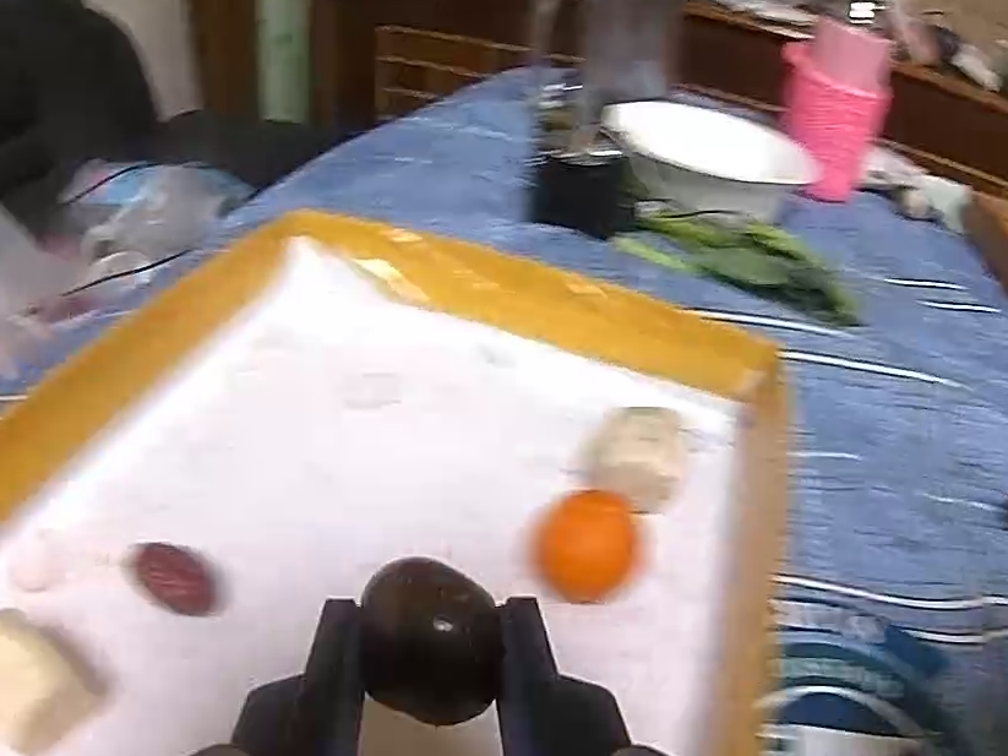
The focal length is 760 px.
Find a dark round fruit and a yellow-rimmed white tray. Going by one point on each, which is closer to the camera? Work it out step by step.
Dark round fruit: pixel (430, 625), depth ≈ 11.3 cm
Yellow-rimmed white tray: pixel (342, 398), depth ≈ 29.7 cm
Comparison: 11.3 < 29.7
Closer to the camera: dark round fruit
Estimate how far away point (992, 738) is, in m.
0.186
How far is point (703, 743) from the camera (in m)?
0.187
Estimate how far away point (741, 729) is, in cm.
17.1
